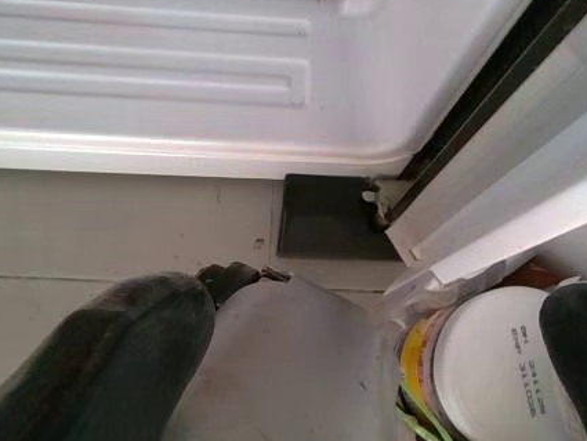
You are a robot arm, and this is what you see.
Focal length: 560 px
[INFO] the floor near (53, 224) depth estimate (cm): 41.1
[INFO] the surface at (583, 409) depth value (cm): 8.7
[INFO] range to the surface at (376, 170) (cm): 37.6
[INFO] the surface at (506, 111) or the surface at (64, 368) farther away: surface at (506, 111)
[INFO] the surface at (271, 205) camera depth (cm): 41.3
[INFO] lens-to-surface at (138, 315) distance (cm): 7.7
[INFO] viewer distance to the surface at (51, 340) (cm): 7.1
